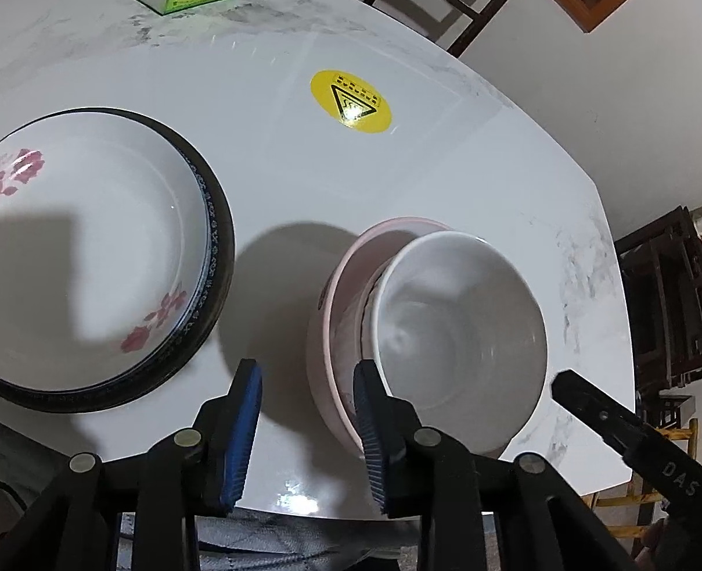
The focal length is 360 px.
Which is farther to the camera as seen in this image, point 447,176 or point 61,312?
point 447,176

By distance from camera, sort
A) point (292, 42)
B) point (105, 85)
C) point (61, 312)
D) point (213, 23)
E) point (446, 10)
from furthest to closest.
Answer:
point (446, 10) → point (292, 42) → point (213, 23) → point (105, 85) → point (61, 312)

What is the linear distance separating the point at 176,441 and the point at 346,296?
0.11 metres

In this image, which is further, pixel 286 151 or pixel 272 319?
pixel 286 151

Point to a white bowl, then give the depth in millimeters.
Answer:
[462, 337], 217 millimeters

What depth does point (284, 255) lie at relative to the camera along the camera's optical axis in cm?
24.7

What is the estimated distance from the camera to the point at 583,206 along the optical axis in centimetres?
62.8

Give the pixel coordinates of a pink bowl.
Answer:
(340, 302)

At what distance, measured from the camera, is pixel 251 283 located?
0.23 metres

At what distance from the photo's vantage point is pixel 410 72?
1.442 feet

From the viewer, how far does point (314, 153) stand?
293 mm

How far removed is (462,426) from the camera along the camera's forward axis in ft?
0.60

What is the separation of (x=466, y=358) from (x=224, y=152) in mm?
228

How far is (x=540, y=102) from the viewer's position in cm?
116.4

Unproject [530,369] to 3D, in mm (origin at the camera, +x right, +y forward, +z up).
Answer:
(107, 188, -49)

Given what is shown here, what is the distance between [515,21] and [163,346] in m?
1.35

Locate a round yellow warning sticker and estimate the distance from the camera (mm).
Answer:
(352, 102), 348 mm

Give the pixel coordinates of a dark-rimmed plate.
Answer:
(218, 232)

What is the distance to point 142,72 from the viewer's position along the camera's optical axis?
235 millimetres

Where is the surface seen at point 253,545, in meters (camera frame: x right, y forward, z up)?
(-0.060, 0.189, -0.177)

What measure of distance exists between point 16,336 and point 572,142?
1.81m
